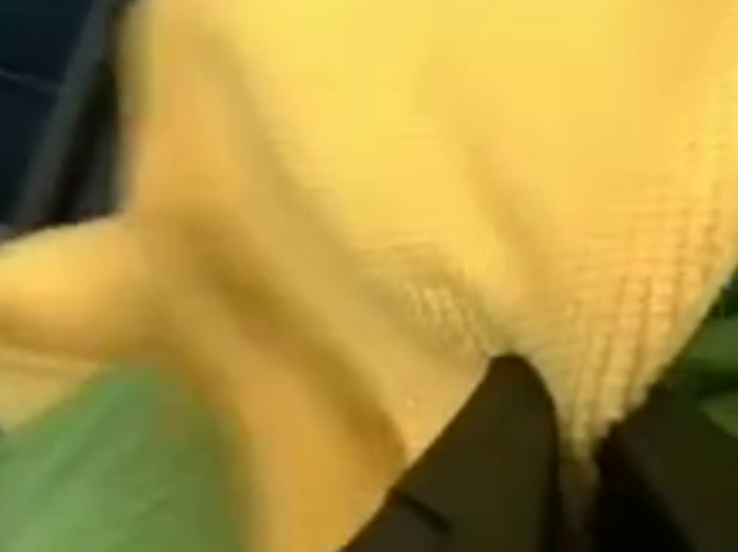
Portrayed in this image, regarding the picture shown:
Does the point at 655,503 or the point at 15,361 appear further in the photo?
the point at 15,361

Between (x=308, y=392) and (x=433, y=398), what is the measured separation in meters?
0.033

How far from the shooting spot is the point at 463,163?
0.117m

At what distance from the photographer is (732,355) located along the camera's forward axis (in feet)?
0.442

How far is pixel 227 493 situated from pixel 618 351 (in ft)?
0.246

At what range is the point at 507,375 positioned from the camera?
0.097 metres

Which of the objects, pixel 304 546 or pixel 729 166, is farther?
pixel 304 546

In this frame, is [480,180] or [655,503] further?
[480,180]

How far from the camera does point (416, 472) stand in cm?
7.8

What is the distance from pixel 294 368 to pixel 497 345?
46mm

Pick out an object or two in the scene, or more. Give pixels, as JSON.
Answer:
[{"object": "yellow towel", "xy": [554, 1]}]

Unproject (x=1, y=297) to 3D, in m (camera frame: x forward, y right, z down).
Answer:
(0.178, -0.058, 0.003)

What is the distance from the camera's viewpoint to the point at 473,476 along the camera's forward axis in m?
0.077

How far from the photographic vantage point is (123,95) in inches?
8.61

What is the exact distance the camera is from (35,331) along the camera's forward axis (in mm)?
176

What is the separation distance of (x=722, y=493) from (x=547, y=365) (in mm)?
31

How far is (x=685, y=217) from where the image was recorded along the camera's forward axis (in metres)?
0.097

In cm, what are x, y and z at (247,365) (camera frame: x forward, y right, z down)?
(15.6, -1.7, 1.2)
